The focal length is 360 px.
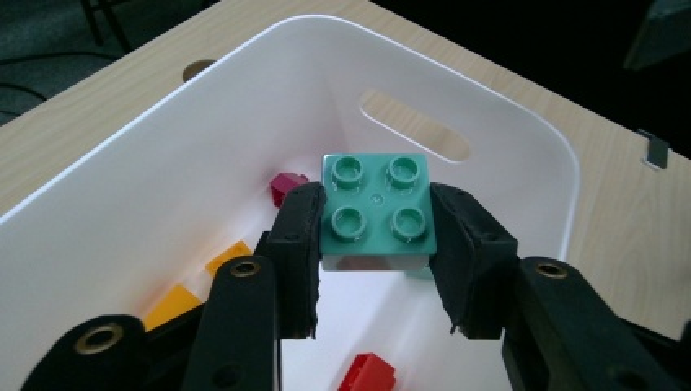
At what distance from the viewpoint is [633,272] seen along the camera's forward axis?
318 mm

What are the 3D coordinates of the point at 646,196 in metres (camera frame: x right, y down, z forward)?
(0.314, 0.001, 0.366)

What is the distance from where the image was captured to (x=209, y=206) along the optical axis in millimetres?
238

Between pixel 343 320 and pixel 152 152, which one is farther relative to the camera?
pixel 343 320

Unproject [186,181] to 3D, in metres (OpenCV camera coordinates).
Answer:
(-0.092, -0.008, 0.204)

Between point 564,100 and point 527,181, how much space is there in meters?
0.302

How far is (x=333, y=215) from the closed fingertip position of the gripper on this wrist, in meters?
0.028

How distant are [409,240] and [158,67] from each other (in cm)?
39.4

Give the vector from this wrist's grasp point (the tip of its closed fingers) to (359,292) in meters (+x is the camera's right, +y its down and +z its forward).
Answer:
(0.001, 0.067, 0.159)

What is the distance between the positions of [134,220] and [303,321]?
150 millimetres

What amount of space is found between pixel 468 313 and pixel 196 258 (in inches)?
8.95

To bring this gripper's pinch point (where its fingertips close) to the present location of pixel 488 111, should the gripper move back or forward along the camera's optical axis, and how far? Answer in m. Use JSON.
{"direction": "forward", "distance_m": 0.085}

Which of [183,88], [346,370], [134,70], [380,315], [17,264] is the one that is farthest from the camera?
[134,70]

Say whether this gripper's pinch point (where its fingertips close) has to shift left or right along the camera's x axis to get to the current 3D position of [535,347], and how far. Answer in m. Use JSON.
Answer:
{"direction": "right", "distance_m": 0.023}

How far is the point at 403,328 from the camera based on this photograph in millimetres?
261

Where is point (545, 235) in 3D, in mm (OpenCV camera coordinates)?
(93, 18, 164)

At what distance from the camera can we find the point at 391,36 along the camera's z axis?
0.451m

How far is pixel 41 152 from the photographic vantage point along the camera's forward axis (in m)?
0.308

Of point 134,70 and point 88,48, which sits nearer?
point 134,70

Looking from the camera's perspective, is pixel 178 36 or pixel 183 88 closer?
pixel 183 88

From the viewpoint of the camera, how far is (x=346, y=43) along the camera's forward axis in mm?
216

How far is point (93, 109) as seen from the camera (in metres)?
0.339

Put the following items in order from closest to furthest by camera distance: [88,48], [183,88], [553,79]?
[183,88]
[553,79]
[88,48]

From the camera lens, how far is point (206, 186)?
0.732 feet

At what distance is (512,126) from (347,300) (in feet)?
0.544

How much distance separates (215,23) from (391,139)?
0.306 meters

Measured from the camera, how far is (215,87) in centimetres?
18.5
